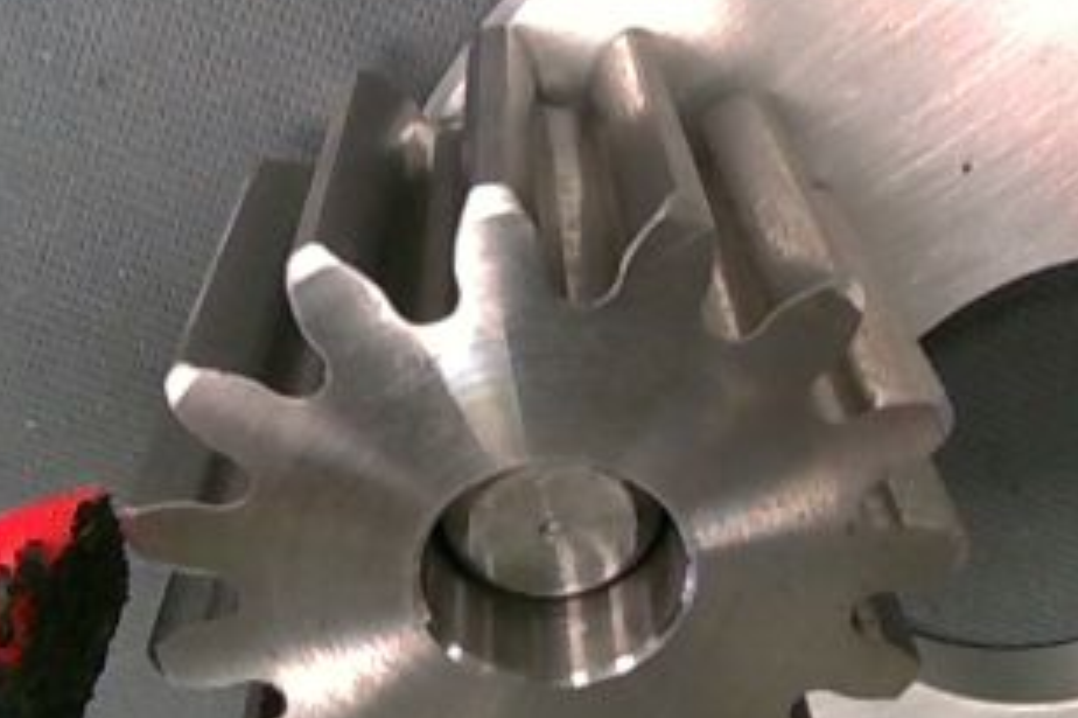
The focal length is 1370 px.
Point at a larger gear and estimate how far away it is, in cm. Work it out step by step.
Location: (575, 516)
Edge pixels: (187, 681), (848, 266)
Apparent span = sqrt((848 - 187)**2 + (681 - 266)**2) = 780 px
Physical span ~ 4.6 cm
Depth = focal length * physical span / apparent span = 1370 * 4.6 / 780 = 8.1 cm
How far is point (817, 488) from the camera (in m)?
0.079
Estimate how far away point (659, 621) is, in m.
0.084
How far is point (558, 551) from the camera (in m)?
0.087
